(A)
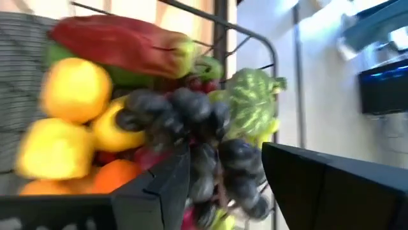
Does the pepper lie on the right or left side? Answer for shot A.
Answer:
left
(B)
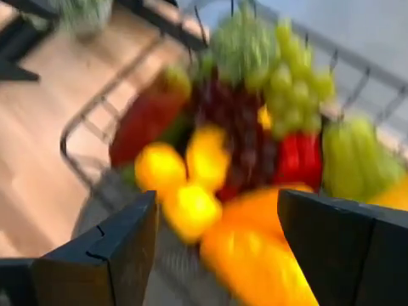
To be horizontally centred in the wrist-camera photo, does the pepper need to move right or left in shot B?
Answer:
left
